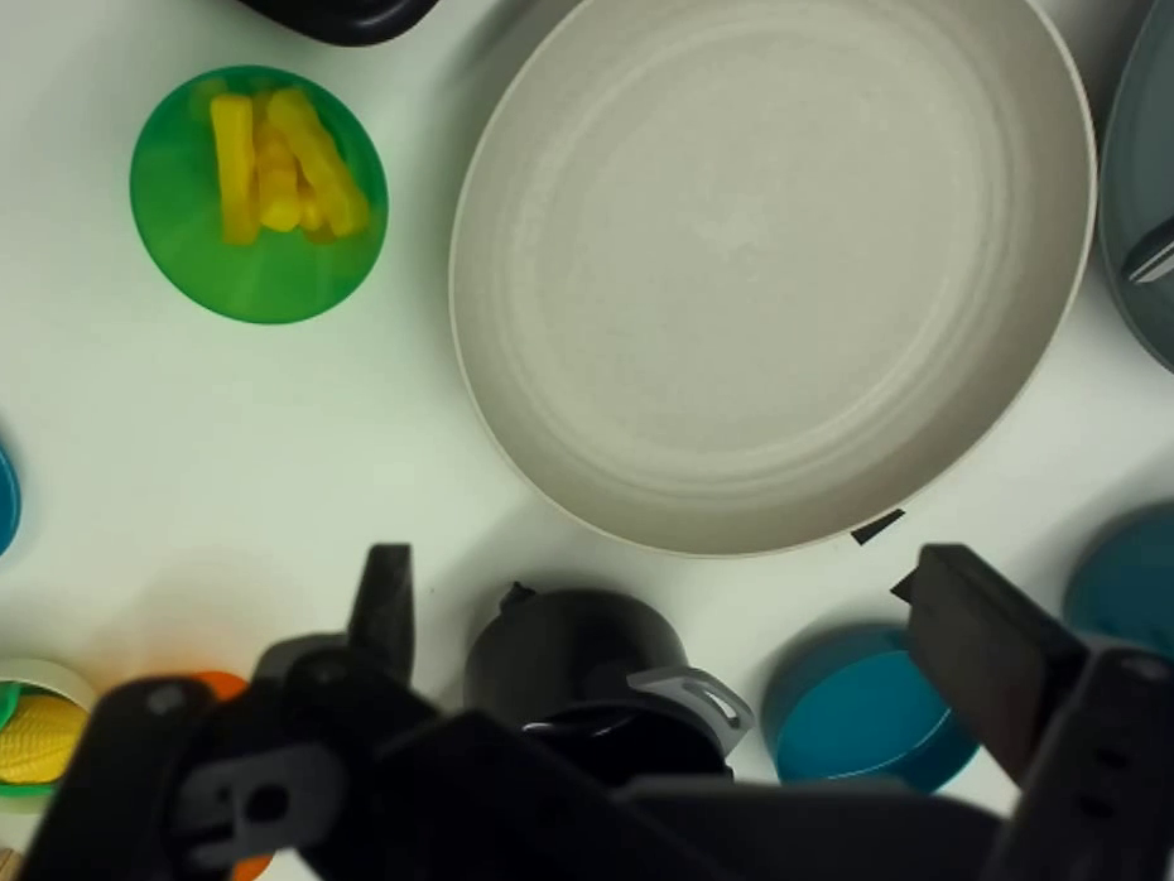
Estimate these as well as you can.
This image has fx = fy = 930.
To pick up the green cup, how wide is it across?
Options: 0.113 meters | 0.080 meters
0.080 meters
Which one is more distant from the lens: the round cream plate or the green cup?
Options: the round cream plate | the green cup
the round cream plate
Now find how far the blue pot at (880, 706) is from the round cream plate at (751, 253).
Options: 0.116 meters | 0.248 meters | 0.025 meters | 0.054 meters
0.248 meters
Determine the distance from the potato chips at (279, 163) to the dark pot at (551, 645).
Options: 0.104 meters | 0.463 meters | 0.220 meters | 0.976 meters
0.220 meters
